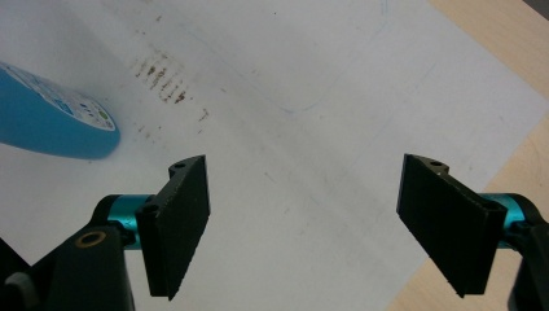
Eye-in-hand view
Roughly how far is point [414, 248] from the bottle near [52, 119] in the actual scene? I need it in m. -> 0.349 m
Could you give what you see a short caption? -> Open gripper above a marked white surface
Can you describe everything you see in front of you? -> I see a white surface with some scuffs and brown marks on it, with light wood showing along the right side. Part of a blue container with a label comes in from the left edge. My two black gripper jaws, with teal parts behind them, are in the lower half of the view.
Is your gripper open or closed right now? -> Open, with nothing between the jaws
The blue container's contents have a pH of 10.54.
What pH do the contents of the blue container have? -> The contents of the blue container have a pH of 10.54.
